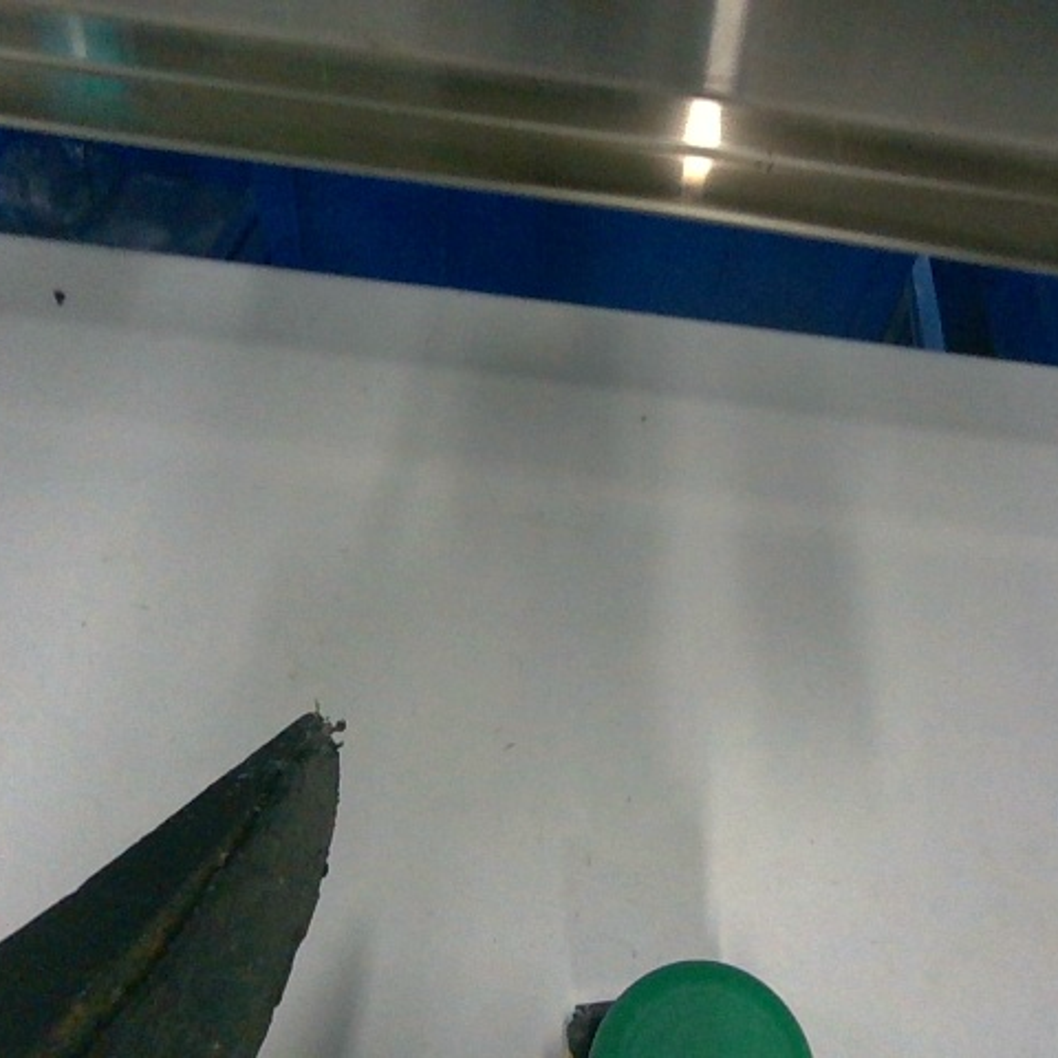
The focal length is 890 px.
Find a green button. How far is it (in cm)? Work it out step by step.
Position in the image: (691, 1008)
Edge pixels: (609, 1009), (787, 1009)
Size in the image = 787 - 609 = 178 px
True size ≈ 2.9 cm
Depth = focal length · true size / size in the image = 890 · 2.9 / 178 = 14.5 cm
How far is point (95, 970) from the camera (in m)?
0.06
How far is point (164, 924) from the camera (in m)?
0.07
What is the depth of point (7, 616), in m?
0.25
